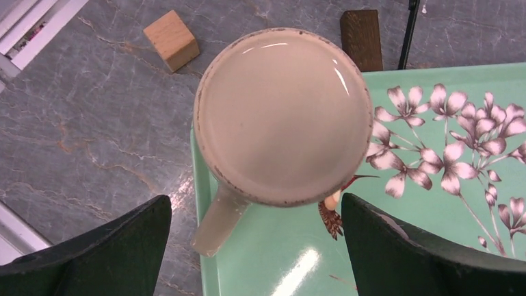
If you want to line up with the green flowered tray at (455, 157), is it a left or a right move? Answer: Looks like right.
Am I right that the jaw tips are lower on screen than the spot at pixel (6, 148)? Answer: Yes.
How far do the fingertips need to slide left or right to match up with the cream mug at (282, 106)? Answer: 12 mm right to line up with the cream mug at (282, 106).
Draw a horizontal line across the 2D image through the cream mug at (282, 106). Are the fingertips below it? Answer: Yes.
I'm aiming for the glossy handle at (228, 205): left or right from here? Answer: Looks like left.
